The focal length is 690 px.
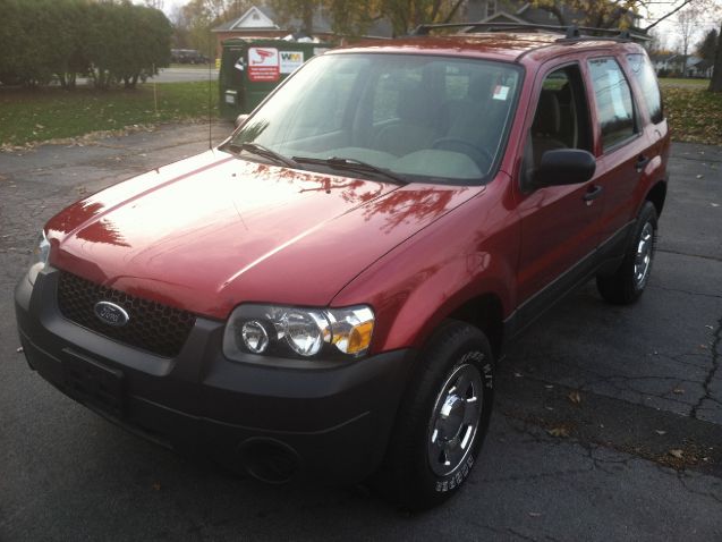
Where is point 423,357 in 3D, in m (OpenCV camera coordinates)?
(0.23, 0.32, 2.55)

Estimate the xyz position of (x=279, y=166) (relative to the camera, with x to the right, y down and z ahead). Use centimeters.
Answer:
(-41, -53, 347)

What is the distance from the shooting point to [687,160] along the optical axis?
11.9 m

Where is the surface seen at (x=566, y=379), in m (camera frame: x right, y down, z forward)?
(1.20, 0.64, 4.06)

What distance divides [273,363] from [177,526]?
94 centimetres

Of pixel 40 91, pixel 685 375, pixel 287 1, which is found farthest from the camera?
pixel 287 1

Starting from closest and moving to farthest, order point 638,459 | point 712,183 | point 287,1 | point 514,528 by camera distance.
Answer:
1. point 514,528
2. point 638,459
3. point 712,183
4. point 287,1

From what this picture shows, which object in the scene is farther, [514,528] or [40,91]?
[40,91]

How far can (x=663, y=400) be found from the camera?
12.6 feet

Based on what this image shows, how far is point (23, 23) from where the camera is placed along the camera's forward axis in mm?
16415

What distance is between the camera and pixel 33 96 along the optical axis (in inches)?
687

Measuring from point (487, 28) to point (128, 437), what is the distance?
416cm

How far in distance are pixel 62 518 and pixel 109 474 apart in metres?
0.31

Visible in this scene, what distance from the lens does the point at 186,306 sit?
2.35 metres

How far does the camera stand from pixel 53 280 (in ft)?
9.04

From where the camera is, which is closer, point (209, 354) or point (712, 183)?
point (209, 354)

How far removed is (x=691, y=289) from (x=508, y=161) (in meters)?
3.23

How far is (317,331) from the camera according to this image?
7.47ft

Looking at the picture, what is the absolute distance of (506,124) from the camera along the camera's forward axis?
10.9 ft

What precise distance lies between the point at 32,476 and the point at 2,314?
201 centimetres

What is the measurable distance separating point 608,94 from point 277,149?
82.9 inches

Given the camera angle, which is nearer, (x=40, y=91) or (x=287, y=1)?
(x=40, y=91)

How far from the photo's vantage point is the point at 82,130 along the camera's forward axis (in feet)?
43.3
